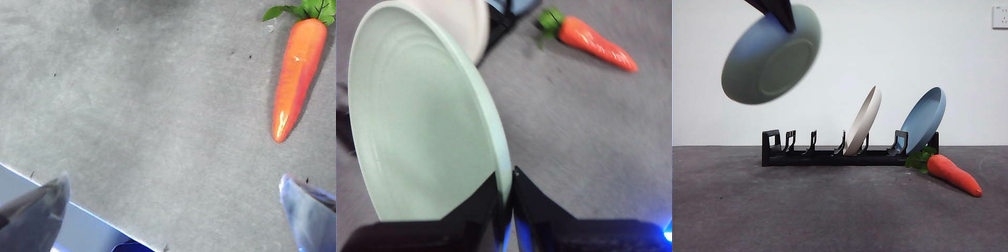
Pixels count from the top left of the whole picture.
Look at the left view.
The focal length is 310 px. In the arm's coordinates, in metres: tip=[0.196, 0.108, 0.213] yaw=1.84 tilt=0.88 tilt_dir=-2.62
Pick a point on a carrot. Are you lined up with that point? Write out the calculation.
Carrot: at (298, 74)
Where the gripper would land if it went straight down: (233, 239)
Error right in the image ~ 0.085 m
Error up in the image ~ 0.159 m
Image right, in the arm's axes = (cos(yaw), sin(yaw)) = (cos(1.84), sin(1.84)) = (-0.266, 0.964)
Image up, in the arm's axes = (-sin(yaw), cos(yaw)) = (-0.964, -0.266)
Move = error right * image right + error up * image up = 0.085 * (-0.266, 0.964) + 0.159 * (-0.964, -0.266) = (-0.176, 0.040) m
New position = tip + move = (0.196, 0.108) + (-0.176, 0.040) = (0.020, 0.148) m
Length of the move = sqrt((-0.176)**2 + 0.040**2) = 0.180 m
Lined up (within 0.02 m)? 0.180 >= 0.02, so no
